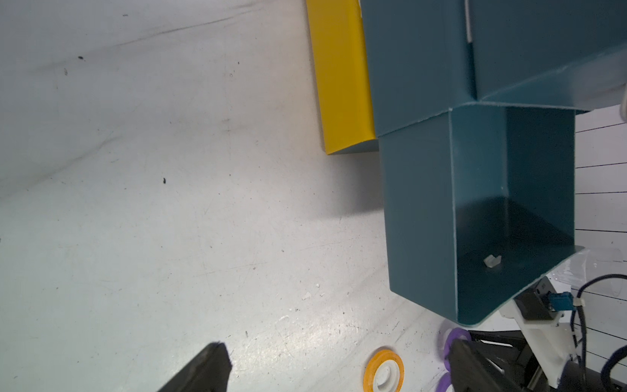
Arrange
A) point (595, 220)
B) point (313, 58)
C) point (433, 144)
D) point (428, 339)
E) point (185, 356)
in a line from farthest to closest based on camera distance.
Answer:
1. point (595, 220)
2. point (428, 339)
3. point (313, 58)
4. point (185, 356)
5. point (433, 144)

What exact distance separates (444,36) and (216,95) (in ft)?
0.537

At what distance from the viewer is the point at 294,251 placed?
0.236 metres

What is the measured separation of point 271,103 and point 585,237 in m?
0.760

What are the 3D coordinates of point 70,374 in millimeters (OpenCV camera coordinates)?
(-152, 104, 164)

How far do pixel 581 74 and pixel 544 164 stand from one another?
0.195m

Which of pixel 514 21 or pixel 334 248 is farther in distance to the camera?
pixel 334 248

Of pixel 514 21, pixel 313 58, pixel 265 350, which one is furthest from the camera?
pixel 313 58

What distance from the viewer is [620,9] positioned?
0.244 feet

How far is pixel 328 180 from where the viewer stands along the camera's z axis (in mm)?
255

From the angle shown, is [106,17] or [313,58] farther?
[313,58]

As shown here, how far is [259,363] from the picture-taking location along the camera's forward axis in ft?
0.718

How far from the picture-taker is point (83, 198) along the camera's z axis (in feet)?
0.559

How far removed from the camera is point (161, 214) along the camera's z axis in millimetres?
189

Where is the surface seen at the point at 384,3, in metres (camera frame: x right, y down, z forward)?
(0.044, -0.109, 0.156)

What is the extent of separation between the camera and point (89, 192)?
0.172 metres

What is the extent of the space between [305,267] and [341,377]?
121mm

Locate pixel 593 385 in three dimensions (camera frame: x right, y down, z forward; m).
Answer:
(0.287, 0.182, 0.235)

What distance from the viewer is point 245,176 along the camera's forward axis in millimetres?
218

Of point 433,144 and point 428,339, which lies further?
point 428,339

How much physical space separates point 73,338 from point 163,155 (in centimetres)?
12.1

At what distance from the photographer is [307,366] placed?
0.788 feet

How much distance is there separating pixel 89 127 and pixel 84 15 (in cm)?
6.6
